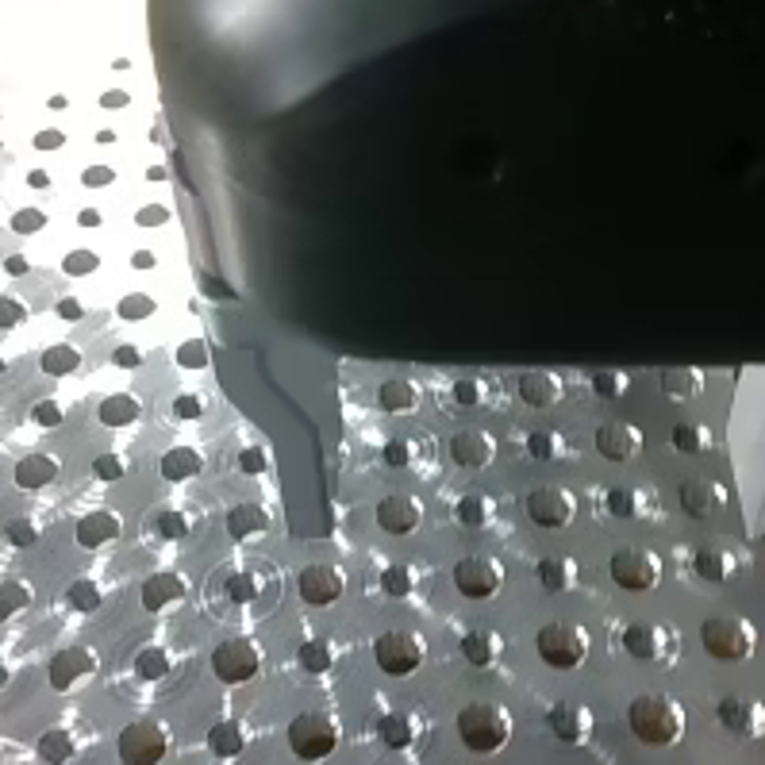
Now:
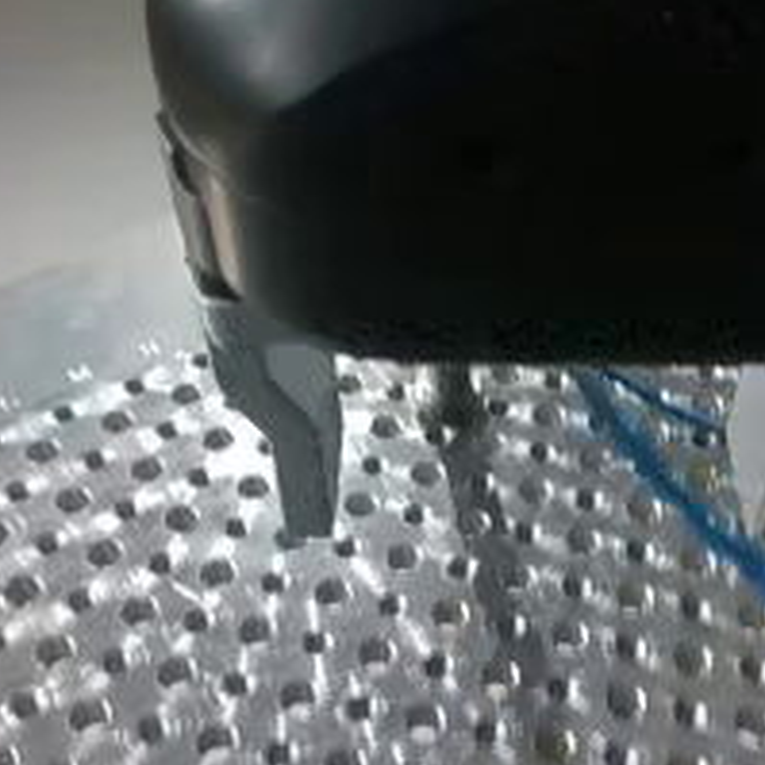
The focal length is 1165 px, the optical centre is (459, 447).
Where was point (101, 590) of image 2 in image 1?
[91, 297]
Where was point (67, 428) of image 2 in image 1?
out of view
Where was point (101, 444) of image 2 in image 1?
[42, 164]
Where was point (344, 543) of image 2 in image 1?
hidden
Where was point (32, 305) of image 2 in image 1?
out of view
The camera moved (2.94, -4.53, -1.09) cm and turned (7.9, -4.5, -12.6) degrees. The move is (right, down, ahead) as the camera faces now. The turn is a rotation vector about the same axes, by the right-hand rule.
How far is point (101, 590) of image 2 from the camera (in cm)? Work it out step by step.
Same point in image 1: (91, 297)
Lens distortion: small
Corrected for the turn = (91, 297) rotated by (-7.9, 4.5, 12.6) degrees = (215, 394)
Disparity in y = 394 - 590 = -196 px
Pixels from centre = 394 - 447 = -53 px
Depth = (focal length · move down - pixels from centre · move ahead) / disparity = (1165 · (-4.53) - (-53) · (-1.09)) / (-196) = (-5277.45 - 57.77) / (-196) = -5335.22 / (-196) = 27.2 cm
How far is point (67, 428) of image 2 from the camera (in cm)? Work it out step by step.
Same point in image 1: out of view, so can't triangulate
Depth by eye ≈ 31.2 cm
